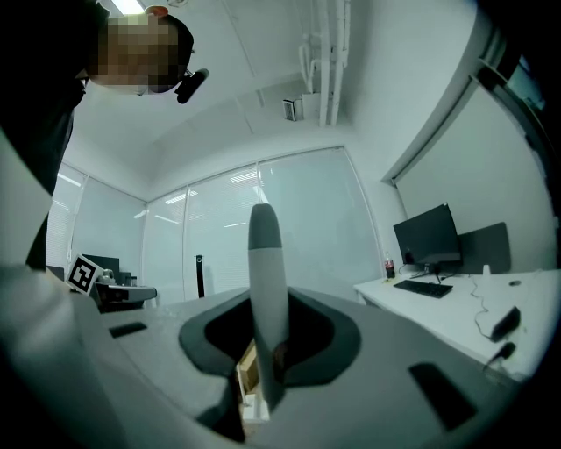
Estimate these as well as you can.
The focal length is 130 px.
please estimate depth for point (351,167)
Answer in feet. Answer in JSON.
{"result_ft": 4.5}
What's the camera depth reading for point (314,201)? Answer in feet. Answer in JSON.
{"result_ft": 4.5}
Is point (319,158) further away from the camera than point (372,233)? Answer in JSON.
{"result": true}
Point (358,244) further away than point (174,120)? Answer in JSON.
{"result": false}
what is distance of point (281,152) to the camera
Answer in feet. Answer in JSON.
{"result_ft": 5.2}
